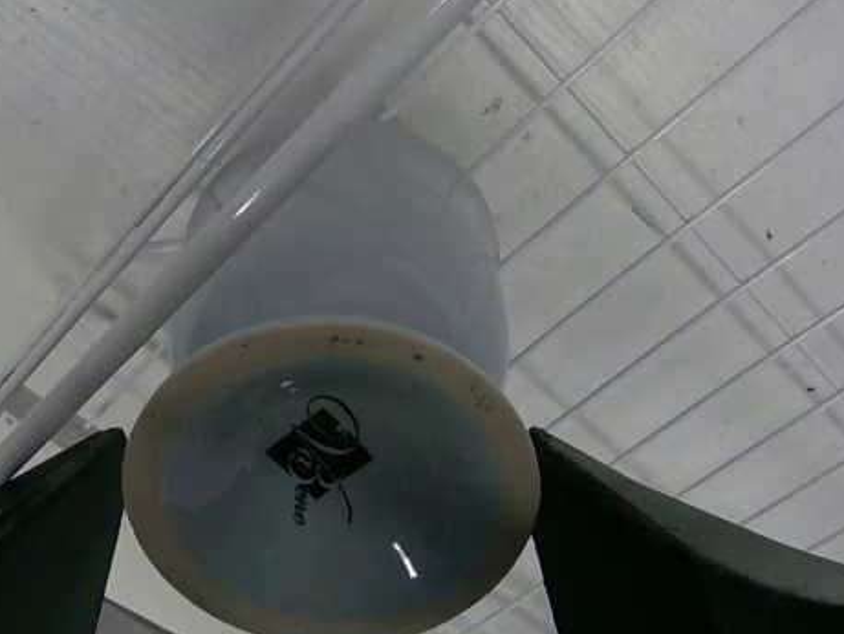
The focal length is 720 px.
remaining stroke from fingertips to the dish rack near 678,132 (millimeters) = 108
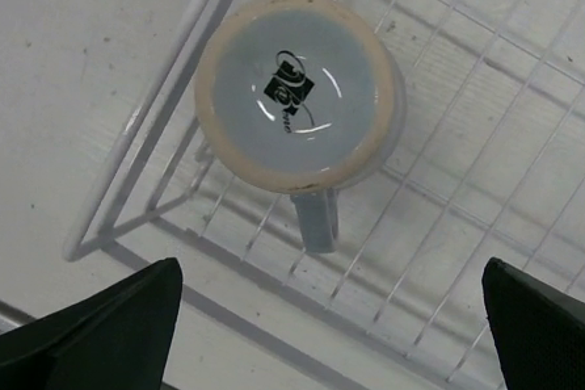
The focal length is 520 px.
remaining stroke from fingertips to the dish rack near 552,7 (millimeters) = 184
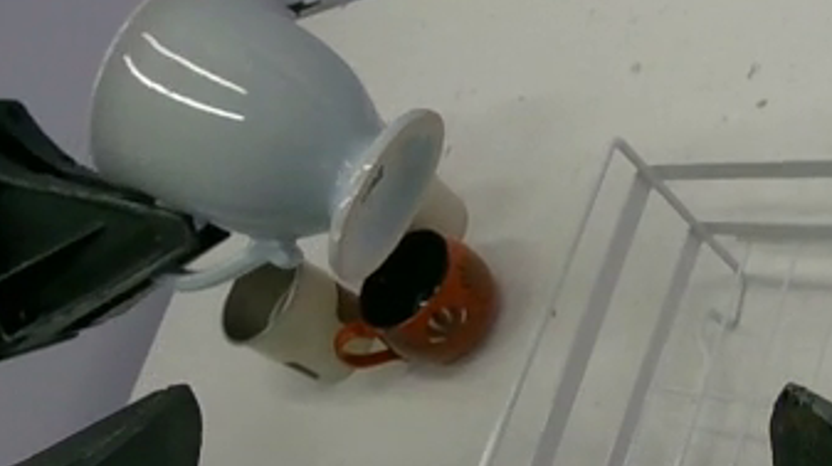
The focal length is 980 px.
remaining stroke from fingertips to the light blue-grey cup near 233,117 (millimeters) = 145
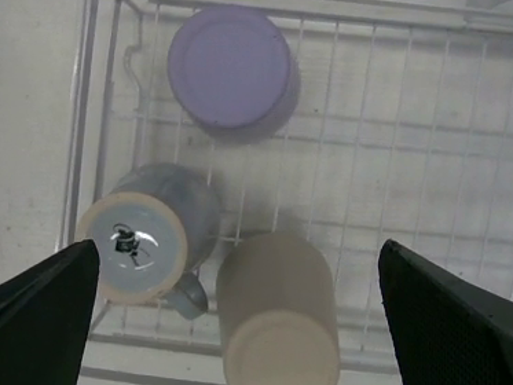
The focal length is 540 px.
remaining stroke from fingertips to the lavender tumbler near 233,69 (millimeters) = 125
